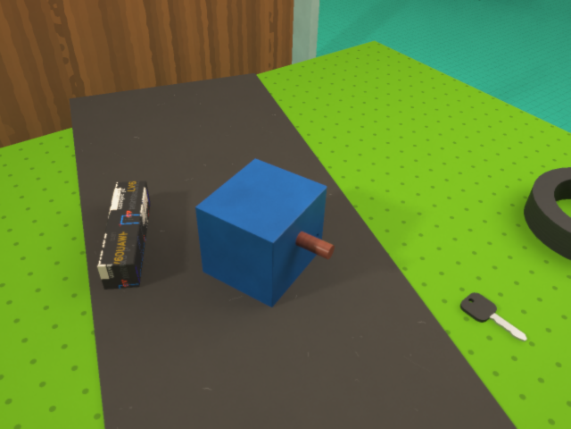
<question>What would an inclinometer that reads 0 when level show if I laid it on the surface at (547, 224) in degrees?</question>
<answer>90</answer>
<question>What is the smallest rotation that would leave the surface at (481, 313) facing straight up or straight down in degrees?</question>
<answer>1</answer>
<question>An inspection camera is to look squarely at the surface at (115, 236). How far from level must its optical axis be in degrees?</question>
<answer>90</answer>
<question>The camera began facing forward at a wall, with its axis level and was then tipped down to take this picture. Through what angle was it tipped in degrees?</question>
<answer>40</answer>
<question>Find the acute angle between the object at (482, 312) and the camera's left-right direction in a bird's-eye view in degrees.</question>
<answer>50</answer>
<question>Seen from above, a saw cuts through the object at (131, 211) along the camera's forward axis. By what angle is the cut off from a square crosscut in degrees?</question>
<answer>83</answer>
